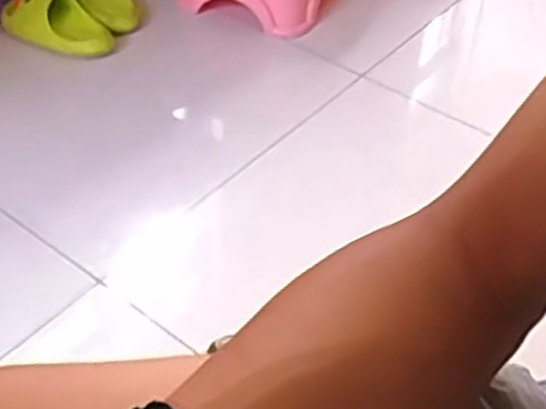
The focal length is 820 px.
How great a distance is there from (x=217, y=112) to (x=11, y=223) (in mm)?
374

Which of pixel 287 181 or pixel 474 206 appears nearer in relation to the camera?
pixel 474 206

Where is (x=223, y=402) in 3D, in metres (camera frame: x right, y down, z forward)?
(-0.020, 0.079, 0.334)

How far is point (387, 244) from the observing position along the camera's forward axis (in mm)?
389

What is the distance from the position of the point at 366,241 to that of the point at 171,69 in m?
1.022

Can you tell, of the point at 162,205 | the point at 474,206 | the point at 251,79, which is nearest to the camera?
the point at 474,206

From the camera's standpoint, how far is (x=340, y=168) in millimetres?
1270

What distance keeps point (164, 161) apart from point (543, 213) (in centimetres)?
91.8

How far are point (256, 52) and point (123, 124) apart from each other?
0.950 feet

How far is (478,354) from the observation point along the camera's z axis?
0.381m

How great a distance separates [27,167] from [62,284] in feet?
0.699

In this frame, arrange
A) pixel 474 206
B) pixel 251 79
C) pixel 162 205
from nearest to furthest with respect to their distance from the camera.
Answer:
pixel 474 206
pixel 162 205
pixel 251 79

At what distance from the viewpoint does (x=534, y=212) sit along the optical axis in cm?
35.0

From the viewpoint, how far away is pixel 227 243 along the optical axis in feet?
3.841

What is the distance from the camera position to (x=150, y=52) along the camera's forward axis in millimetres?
1391

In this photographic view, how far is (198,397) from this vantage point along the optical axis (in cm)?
34.2

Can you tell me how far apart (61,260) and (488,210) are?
31.80 inches

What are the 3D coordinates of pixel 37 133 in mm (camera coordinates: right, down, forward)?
(-355, -108, 1234)

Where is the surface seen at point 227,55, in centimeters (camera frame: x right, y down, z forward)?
(-7.8, -25.6, 140.5)

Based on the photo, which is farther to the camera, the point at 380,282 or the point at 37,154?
the point at 37,154

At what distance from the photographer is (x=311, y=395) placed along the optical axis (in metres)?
0.343

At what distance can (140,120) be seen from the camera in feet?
4.193

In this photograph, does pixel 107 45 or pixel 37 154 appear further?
pixel 107 45
